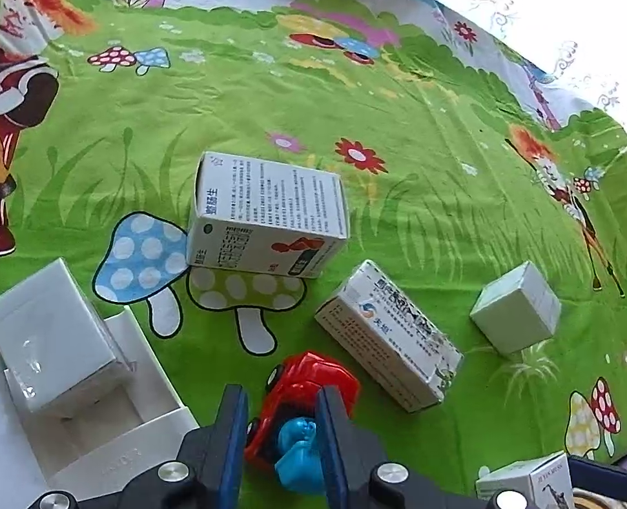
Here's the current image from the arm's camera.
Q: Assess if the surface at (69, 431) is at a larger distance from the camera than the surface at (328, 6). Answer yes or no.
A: No
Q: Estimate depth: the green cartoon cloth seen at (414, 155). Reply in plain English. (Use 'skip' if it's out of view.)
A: The green cartoon cloth seen at (414, 155) sits about 0.317 m away.
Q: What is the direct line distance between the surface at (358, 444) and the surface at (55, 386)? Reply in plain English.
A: It comes to 0.087 m.
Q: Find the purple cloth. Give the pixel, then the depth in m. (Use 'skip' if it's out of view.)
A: skip
